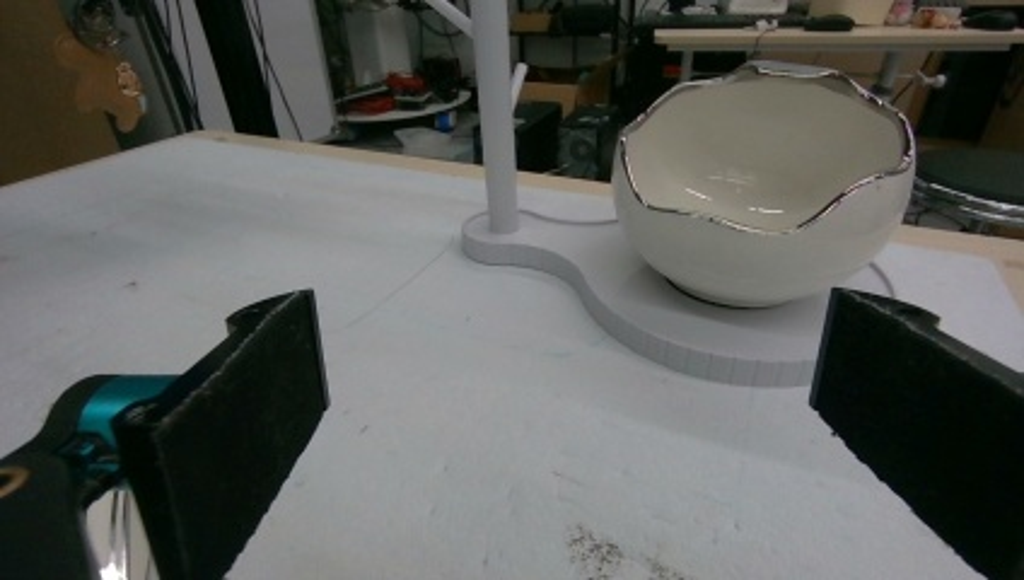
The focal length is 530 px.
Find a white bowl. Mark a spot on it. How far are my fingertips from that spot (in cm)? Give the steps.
Where the fingertips would meet: at (553, 319), depth ~ 11.2 cm
White bowl: at (761, 175), depth ~ 30.9 cm
Ahead = object depth - fingertip depth = 30.9 - 11.2 = 19.7 cm
Right of the fingertips ~ 13.9 cm
Down from the fingertips ~ -7.4 cm
Total distance = sqrt(ahead**2 + right**2 + down**2) = sqrt(19.7**2 + 13.9**2 + (-7.4)**2) = 25.2 cm
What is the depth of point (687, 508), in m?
0.188
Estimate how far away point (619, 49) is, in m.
2.852
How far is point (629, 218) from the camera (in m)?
0.263
